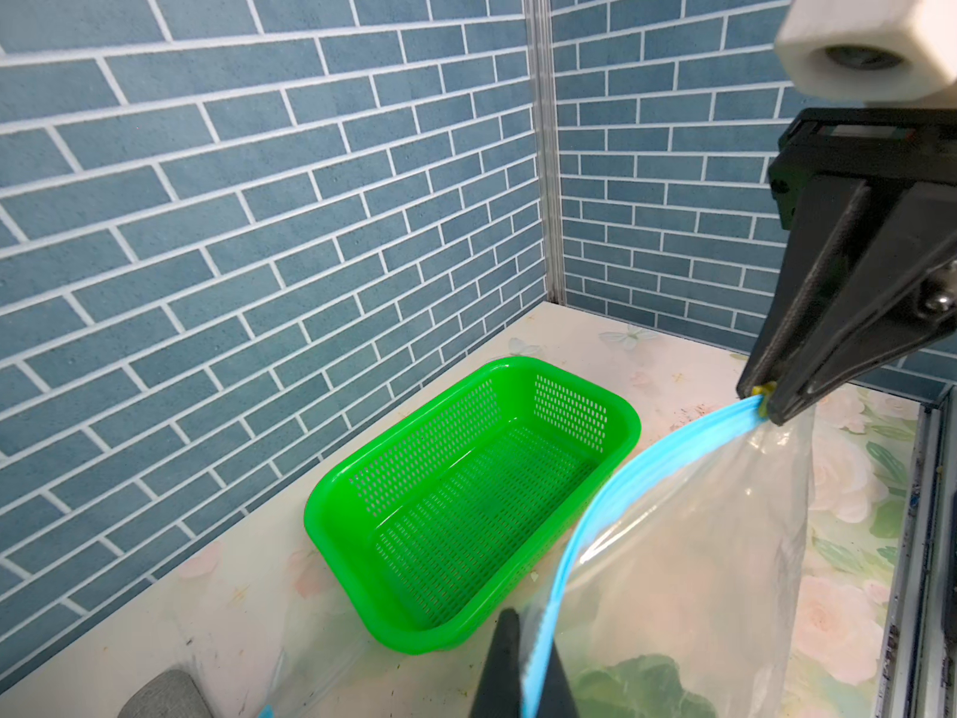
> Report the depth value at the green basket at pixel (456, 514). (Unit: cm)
53.4
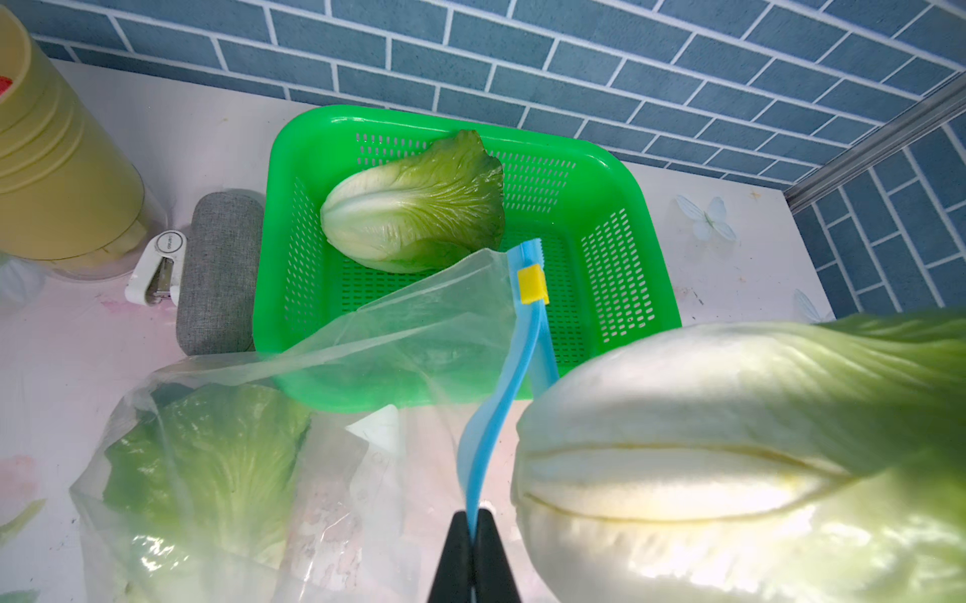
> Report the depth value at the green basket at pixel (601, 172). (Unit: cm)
37.5
